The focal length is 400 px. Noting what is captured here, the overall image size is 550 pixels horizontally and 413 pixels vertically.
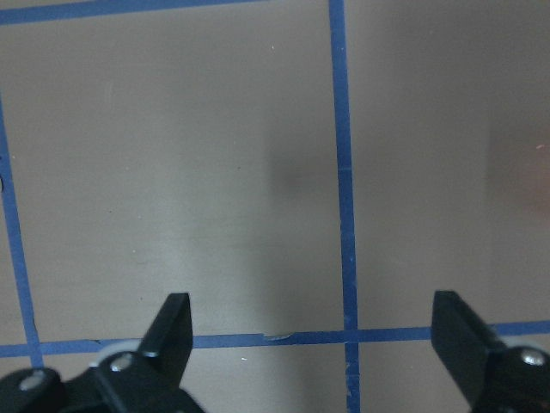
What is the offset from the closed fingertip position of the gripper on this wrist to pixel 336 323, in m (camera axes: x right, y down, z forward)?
(0.028, 0.046, 0.131)

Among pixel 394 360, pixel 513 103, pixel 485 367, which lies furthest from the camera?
pixel 394 360

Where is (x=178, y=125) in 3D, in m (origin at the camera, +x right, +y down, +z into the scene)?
(-0.071, -0.055, 0.275)

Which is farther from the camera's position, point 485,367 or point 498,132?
point 498,132

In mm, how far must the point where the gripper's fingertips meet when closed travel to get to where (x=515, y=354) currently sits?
74

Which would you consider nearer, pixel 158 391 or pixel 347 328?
pixel 158 391

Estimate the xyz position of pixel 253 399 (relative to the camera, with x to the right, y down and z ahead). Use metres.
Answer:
(-0.021, 0.146, 0.302)

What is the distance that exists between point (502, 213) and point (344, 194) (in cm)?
10.9

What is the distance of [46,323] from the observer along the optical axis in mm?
300

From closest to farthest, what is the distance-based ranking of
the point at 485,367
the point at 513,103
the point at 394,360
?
the point at 485,367 → the point at 513,103 → the point at 394,360

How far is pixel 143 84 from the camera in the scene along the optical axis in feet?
0.894

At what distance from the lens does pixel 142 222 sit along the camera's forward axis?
28.6 cm

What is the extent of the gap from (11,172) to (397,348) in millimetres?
304

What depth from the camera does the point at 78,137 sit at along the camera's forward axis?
0.279 m

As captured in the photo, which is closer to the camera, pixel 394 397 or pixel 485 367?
pixel 485 367

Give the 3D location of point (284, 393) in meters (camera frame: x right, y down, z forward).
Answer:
(0.002, 0.140, 0.300)

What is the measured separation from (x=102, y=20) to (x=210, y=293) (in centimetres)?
20.1

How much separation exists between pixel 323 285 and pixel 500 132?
0.517 feet

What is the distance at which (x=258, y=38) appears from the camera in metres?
0.265

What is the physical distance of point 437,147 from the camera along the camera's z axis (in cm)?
27.0

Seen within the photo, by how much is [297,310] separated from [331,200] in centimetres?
8.3

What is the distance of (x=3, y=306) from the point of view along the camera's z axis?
300 mm

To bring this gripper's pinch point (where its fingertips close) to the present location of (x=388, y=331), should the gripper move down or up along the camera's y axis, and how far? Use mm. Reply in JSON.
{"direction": "down", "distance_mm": 52}

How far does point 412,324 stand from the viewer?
28.8 centimetres

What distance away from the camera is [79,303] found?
0.297 metres

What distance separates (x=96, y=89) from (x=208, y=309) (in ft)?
0.564

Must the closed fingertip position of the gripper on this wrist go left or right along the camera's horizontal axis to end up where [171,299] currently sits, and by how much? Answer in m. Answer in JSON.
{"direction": "left", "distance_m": 0.050}
